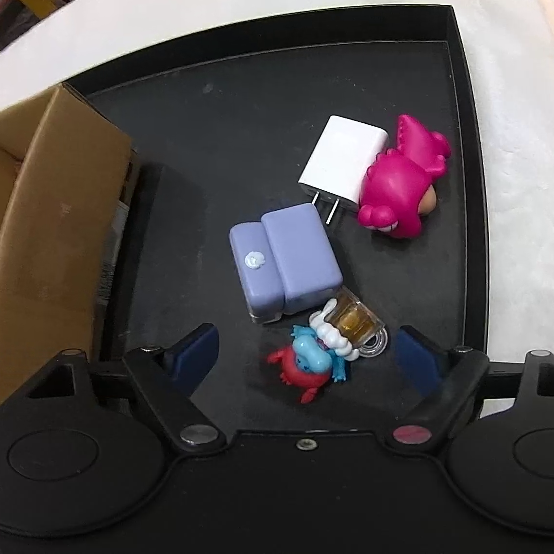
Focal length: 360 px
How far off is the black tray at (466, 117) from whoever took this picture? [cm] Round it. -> Roughly 19 cm
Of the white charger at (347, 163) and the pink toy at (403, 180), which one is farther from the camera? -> The white charger
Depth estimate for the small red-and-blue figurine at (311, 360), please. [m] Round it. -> Roughly 0.17 m
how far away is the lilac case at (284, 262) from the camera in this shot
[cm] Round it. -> Roughly 17 cm
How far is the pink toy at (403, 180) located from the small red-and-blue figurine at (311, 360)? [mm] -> Roughly 100 mm
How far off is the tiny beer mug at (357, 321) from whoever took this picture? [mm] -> Roughly 173 mm
